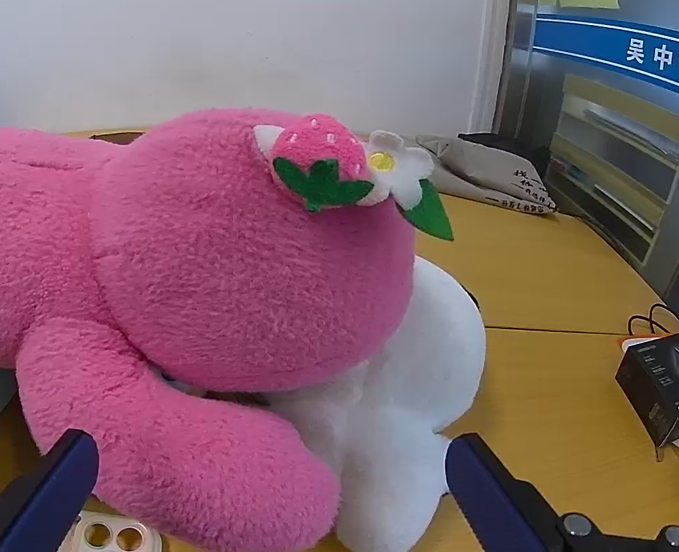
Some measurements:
Q1. Less than 30 centimeters between the lens and the point at x=63, y=243? Answer yes or no.
A1. Yes.

Q2. Less than 22 centimeters between the lens and the point at x=331, y=122? Answer yes or no.
A2. Yes.

Q3. Less than 200 centimeters between the lens and the point at x=542, y=76? Answer yes or no.
A3. Yes.

